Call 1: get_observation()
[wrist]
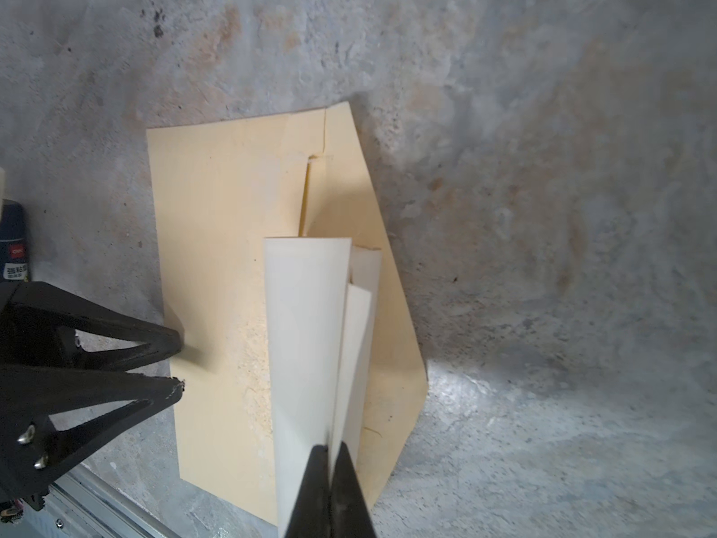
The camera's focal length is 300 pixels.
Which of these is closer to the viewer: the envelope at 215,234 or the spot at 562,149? spot at 562,149
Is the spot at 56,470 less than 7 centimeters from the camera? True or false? false
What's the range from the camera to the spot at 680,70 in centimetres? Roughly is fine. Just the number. 10
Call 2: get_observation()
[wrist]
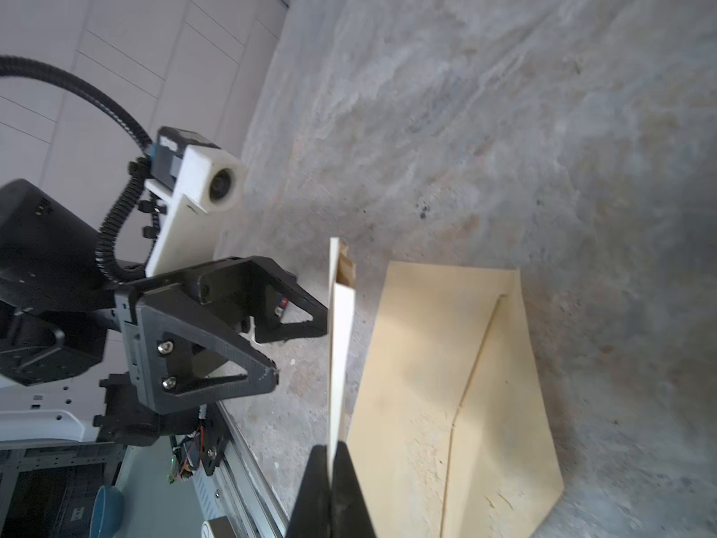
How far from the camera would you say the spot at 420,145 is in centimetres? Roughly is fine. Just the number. 32
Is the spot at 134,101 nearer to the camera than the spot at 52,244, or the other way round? spot at 52,244
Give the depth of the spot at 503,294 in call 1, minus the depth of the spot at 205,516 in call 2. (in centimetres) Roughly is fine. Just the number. -26
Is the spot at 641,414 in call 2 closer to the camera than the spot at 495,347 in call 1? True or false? false
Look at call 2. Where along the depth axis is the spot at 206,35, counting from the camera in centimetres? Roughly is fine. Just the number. 63
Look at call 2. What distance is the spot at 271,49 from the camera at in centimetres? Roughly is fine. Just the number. 72
